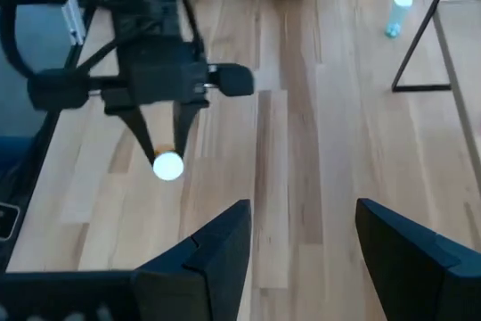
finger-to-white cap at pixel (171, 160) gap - 19.7cm
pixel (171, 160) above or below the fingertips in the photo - above
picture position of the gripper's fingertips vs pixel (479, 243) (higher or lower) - higher
